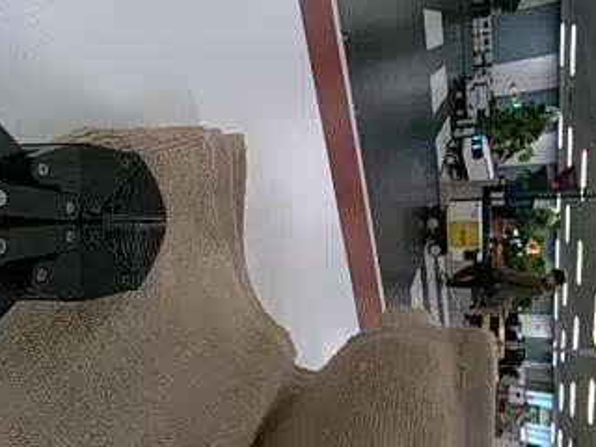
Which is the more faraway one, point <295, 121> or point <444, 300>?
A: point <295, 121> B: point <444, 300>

B: point <444, 300>

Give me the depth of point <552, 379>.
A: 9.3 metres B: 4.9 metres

A: 9.3 metres

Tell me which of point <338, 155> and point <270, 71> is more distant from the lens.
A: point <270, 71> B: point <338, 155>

B: point <338, 155>

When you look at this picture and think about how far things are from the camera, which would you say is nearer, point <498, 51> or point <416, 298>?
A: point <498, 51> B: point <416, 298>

B: point <416, 298>

